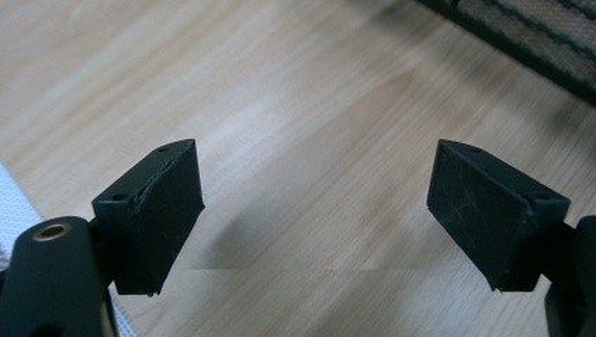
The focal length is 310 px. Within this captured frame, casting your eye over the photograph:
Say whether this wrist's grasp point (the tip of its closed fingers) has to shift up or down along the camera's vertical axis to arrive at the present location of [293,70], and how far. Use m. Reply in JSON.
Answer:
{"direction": "up", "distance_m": 0.043}

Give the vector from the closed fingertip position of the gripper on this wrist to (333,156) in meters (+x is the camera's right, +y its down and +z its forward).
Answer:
(0.010, 0.000, 0.018)

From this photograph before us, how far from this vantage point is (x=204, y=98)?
14.0cm

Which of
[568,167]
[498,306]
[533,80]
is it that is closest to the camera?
[498,306]

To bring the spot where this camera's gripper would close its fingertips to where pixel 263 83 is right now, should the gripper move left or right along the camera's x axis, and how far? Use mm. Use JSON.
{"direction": "left", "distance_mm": 21}

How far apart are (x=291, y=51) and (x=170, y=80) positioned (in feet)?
0.199

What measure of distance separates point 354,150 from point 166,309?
0.090 metres

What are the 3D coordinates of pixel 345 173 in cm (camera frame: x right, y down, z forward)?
(1.9, 0.2, 12.2)

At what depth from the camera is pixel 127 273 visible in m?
0.070

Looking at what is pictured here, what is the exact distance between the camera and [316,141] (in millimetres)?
129

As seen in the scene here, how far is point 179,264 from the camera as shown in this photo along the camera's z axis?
107 millimetres

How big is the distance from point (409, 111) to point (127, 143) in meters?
0.124

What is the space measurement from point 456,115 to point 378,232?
0.216ft

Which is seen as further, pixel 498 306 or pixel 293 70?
pixel 293 70

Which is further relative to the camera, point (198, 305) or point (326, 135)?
point (326, 135)

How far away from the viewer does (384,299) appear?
10.0 centimetres

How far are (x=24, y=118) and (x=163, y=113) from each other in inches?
2.49

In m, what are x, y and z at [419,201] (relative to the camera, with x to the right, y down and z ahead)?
(0.046, 0.012, 0.116)

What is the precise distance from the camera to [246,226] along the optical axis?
0.369 feet

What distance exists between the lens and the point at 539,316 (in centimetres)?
9.8

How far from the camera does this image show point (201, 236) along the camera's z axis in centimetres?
11.1

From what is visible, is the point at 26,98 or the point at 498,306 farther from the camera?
the point at 26,98

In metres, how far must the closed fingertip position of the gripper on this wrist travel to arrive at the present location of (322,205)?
0.021

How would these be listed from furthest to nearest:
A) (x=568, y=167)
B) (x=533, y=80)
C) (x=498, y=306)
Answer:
(x=533, y=80) > (x=568, y=167) > (x=498, y=306)

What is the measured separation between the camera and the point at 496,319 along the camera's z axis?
97mm

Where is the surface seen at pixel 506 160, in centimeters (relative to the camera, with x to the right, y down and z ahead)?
(8.6, -0.3, 12.5)

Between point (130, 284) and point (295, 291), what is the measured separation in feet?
0.169
